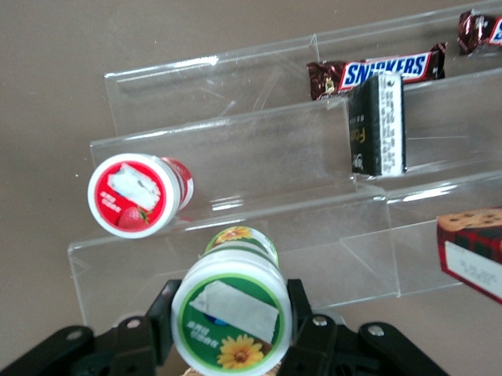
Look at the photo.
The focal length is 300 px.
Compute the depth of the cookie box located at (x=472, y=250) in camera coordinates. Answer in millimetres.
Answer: The camera is 178 millimetres from the cookie box located at (x=472, y=250).
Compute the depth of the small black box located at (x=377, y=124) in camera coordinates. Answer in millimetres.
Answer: The camera is 219 millimetres from the small black box located at (x=377, y=124).
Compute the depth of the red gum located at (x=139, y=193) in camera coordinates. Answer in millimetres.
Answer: The camera is 187 millimetres from the red gum located at (x=139, y=193).
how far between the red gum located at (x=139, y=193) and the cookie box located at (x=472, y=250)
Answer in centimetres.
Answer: Just about 20.4 centimetres.
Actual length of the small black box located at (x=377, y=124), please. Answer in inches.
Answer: I'd put the small black box located at (x=377, y=124) at 2.9 inches.
